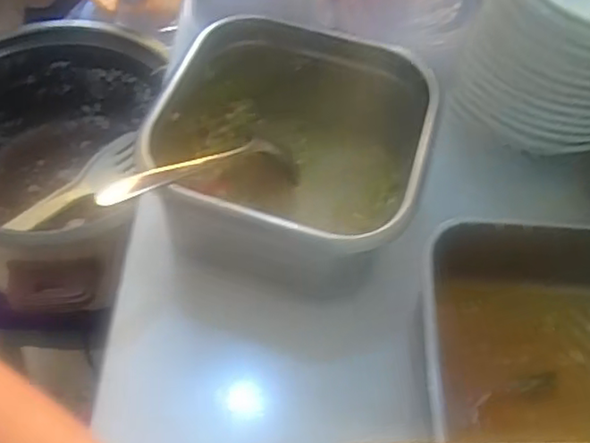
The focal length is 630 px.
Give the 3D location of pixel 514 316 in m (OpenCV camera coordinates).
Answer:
(0.157, 0.068, 0.465)

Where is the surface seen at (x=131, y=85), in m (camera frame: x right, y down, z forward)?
(-0.230, -0.192, 0.877)

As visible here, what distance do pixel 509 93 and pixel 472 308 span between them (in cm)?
15.7

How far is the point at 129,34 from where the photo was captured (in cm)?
83.5

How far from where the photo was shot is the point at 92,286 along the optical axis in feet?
2.217

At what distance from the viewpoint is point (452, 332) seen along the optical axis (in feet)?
1.467

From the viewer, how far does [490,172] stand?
20.80 inches

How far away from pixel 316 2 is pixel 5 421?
44.5 centimetres

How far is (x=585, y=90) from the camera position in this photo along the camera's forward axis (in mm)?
465

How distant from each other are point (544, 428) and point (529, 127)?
219mm

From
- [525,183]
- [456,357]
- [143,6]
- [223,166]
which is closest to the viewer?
[456,357]

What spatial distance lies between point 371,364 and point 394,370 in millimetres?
16

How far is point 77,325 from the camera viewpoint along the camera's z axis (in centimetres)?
86.5

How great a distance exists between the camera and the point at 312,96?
0.510 metres

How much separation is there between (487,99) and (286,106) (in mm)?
157

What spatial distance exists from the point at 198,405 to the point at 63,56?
602 mm

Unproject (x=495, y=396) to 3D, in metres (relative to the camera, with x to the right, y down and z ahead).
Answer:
(0.133, 0.116, 0.432)

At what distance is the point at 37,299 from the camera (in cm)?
67.8

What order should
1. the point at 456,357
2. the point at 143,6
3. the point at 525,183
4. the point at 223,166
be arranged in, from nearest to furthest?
the point at 456,357, the point at 223,166, the point at 525,183, the point at 143,6

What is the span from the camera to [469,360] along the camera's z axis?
0.441 meters

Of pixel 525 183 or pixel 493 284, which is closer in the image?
pixel 493 284

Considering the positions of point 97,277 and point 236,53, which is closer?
point 236,53
